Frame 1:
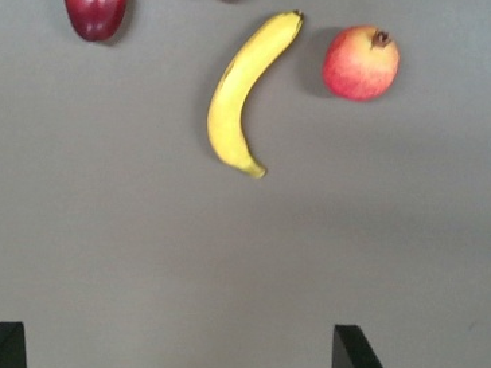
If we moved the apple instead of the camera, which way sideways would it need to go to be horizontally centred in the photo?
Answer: left
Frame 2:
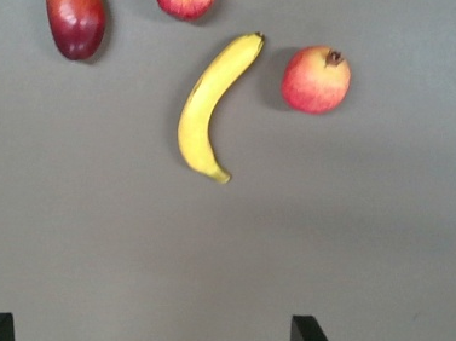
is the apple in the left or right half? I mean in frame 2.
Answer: right
